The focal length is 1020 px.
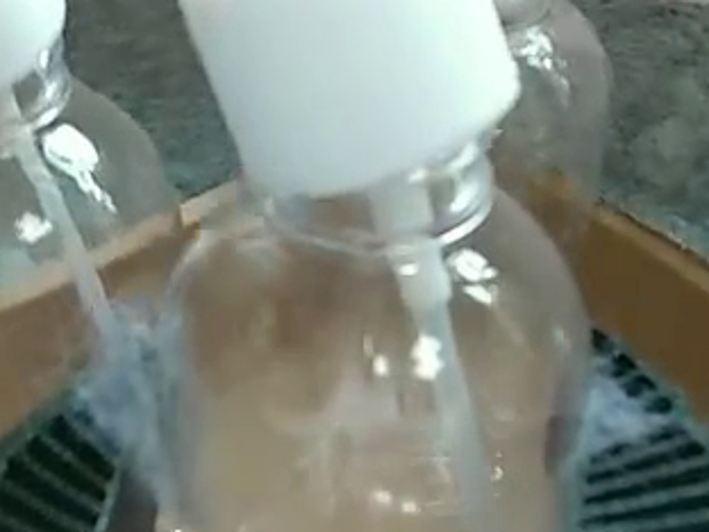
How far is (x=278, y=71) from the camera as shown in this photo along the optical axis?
85 millimetres

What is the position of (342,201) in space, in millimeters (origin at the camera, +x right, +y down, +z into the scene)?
(-1, -6, 94)

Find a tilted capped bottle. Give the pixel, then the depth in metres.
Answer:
[355, 405], 0.099 metres

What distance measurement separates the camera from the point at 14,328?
0.395ft

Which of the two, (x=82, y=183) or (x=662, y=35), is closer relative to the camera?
(x=82, y=183)

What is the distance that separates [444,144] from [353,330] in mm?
20

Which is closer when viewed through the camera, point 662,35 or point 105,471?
point 105,471

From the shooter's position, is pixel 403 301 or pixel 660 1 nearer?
pixel 403 301

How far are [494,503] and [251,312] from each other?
0.030 meters

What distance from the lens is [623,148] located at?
283mm

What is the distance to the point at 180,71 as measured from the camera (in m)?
0.307

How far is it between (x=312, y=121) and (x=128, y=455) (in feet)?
0.137

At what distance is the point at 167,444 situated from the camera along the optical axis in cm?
10.8

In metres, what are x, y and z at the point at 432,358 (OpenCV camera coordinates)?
(0.007, 0.009, 0.099)

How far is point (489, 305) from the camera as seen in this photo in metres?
0.100

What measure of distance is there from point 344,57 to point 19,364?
0.209 ft

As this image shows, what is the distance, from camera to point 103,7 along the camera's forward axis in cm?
33.6

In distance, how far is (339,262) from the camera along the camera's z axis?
0.097 m
